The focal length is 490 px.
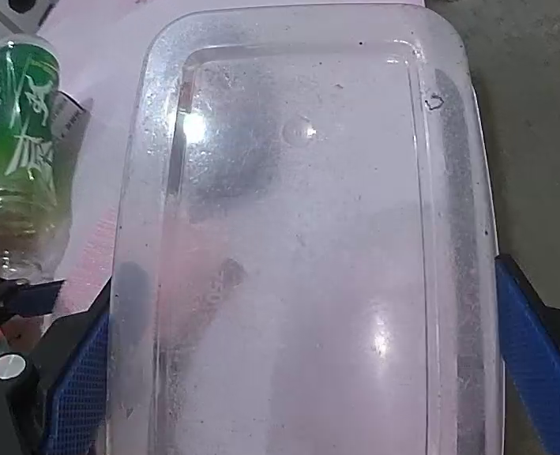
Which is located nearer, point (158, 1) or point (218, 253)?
point (218, 253)

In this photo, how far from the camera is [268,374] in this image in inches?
4.07

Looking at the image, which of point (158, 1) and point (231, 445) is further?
point (158, 1)

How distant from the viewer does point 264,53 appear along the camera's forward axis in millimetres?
122

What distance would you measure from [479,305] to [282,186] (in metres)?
0.052

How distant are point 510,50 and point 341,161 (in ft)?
2.650

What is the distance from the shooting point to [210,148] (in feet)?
0.385

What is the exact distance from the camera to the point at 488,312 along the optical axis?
98 millimetres

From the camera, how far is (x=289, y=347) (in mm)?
104

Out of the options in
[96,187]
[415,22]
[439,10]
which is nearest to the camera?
[415,22]

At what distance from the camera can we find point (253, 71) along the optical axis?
122mm

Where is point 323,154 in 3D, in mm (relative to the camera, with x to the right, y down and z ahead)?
(10, -17, 114)

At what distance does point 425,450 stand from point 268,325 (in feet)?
0.144

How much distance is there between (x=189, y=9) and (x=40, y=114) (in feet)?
0.540

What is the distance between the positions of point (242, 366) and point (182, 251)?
0.097ft

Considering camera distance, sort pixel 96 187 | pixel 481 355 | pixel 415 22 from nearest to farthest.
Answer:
pixel 481 355 < pixel 415 22 < pixel 96 187

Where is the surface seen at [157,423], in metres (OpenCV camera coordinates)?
(-0.028, 0.045, 0.102)

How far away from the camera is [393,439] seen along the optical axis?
0.095 meters

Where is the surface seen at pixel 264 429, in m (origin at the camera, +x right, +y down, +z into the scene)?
(-0.004, 0.044, 0.100)

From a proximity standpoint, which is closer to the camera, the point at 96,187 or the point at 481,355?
the point at 481,355

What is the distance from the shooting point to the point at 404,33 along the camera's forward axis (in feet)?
0.386

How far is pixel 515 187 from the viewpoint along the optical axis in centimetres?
66.2

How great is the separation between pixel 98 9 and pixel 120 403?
586 mm
